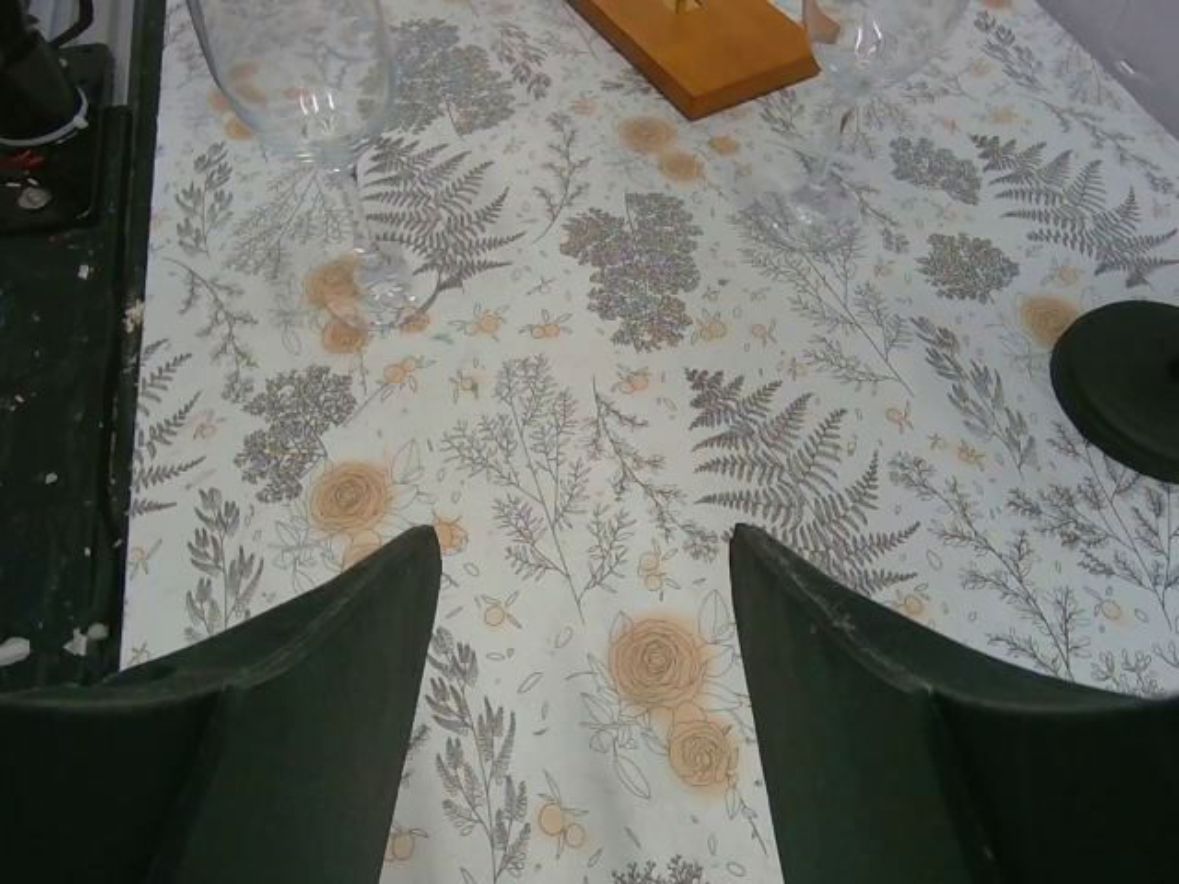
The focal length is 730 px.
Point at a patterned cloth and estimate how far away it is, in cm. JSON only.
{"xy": [645, 376], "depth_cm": 40.3}
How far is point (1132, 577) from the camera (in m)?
0.346
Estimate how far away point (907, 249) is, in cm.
45.4
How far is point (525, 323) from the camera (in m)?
0.422
